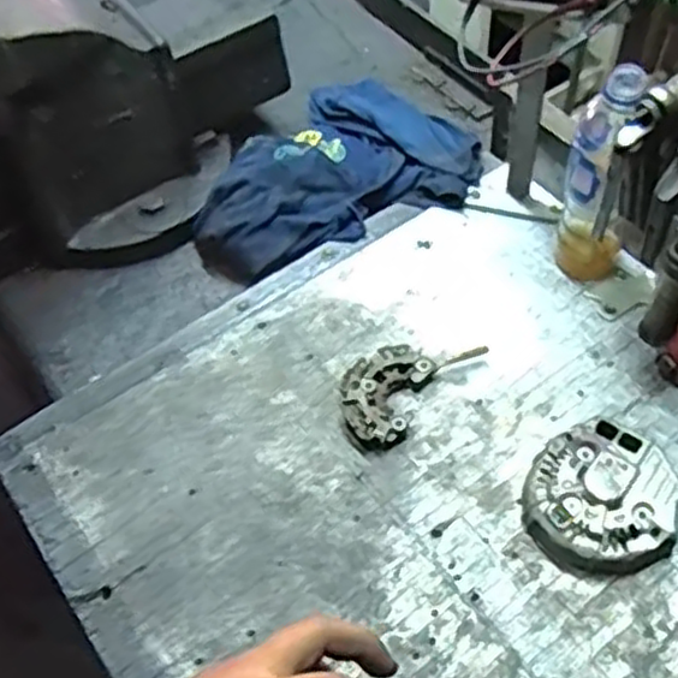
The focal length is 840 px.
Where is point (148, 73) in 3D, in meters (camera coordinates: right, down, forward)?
(-0.177, -0.247, 0.805)

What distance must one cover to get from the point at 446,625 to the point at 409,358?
0.754ft

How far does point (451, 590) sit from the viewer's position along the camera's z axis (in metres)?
0.625

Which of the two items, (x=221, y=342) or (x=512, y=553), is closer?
(x=512, y=553)

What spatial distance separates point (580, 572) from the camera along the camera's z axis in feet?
2.045

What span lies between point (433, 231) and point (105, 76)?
336 mm

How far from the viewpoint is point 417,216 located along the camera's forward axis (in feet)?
2.824

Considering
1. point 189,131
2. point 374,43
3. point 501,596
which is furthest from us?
point 374,43

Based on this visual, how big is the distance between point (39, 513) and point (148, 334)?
0.709ft

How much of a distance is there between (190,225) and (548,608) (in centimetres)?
51.5

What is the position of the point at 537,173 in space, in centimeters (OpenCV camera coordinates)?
(20.0, -16.6, 85.1)

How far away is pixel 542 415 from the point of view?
2.326 ft

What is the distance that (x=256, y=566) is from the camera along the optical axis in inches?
25.23

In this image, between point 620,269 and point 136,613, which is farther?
point 620,269

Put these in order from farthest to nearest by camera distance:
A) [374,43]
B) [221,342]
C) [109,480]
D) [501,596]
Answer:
[374,43] → [221,342] → [109,480] → [501,596]

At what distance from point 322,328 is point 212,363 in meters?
0.106

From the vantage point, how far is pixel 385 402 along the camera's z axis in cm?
71.6

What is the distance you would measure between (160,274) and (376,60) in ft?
1.378

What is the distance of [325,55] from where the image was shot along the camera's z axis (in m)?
1.118

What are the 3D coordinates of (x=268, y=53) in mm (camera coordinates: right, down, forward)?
(-73, -299, 902)

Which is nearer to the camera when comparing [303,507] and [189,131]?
[303,507]

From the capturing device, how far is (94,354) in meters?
0.828

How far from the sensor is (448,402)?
28.43 inches
